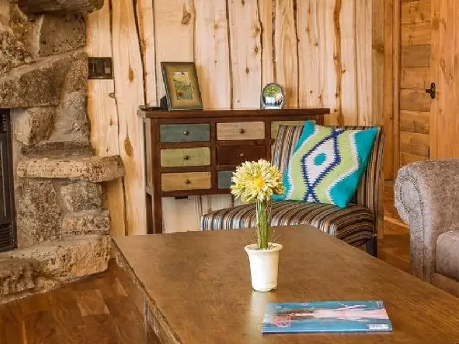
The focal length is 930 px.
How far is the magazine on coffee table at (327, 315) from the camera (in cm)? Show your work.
Endpoints: (263, 318), (389, 316)
True size ≈ 27.3 cm
Apparent size = sqrt((389 - 263)^2 + (318 - 316)^2) = 126 px
Distance = focal length * true size / apparent size = 930 * 27.3 / 126 = 201.5 cm
